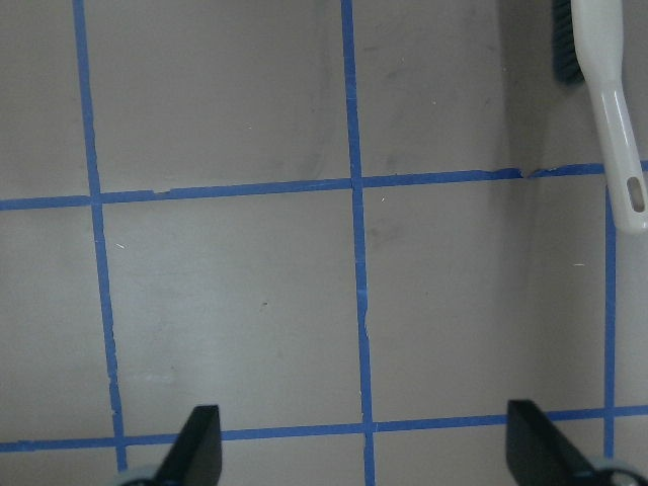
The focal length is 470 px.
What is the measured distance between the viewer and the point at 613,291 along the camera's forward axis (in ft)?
1.477

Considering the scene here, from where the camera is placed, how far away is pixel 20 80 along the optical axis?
426 mm

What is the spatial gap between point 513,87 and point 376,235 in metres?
0.184

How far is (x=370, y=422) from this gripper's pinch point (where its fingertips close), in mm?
325

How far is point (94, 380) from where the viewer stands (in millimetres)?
456

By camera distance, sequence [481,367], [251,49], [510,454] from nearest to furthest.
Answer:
[510,454]
[251,49]
[481,367]

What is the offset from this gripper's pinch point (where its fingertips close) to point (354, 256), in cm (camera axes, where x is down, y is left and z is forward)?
(-4.6, -1.6, 28.5)

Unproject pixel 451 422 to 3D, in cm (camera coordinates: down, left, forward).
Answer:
(17.5, -12.4, 46.3)

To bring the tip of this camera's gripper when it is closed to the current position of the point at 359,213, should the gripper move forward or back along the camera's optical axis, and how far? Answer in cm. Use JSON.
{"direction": "forward", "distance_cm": 28.1}

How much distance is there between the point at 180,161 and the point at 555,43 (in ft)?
1.178

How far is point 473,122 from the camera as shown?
433 mm

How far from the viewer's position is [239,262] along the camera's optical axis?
445 millimetres

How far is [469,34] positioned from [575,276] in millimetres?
247

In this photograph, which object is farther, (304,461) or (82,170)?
(304,461)

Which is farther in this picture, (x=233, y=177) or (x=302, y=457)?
(x=302, y=457)

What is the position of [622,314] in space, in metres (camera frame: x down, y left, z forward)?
(0.067, -0.287, 0.453)

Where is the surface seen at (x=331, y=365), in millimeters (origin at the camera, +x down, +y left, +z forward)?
(117, -6, 456)

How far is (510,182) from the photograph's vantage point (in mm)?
439

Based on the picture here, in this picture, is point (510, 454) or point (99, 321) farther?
point (99, 321)

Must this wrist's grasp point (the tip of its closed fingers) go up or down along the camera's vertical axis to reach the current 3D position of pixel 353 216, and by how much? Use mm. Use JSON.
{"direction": "up", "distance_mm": 85}

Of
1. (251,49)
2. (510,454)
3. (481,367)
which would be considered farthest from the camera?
(481,367)

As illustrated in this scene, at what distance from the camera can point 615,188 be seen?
36.1 cm

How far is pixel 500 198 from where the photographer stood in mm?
440

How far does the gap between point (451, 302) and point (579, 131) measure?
198 millimetres

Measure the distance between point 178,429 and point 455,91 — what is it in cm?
41.7

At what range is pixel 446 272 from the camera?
44.7 cm

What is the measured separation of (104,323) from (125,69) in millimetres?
238
